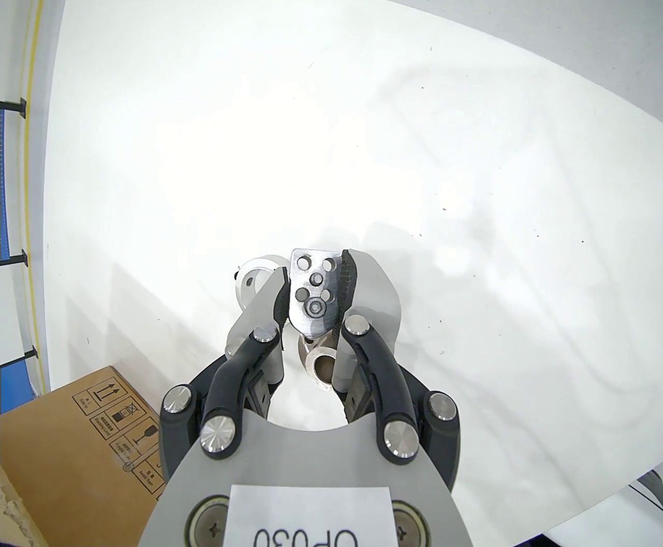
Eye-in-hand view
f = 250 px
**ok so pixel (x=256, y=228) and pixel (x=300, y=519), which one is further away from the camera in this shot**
pixel (x=256, y=228)

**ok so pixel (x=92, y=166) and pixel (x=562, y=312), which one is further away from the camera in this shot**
pixel (x=92, y=166)

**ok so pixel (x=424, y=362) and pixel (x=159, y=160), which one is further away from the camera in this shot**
pixel (x=159, y=160)

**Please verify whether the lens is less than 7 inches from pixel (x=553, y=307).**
yes

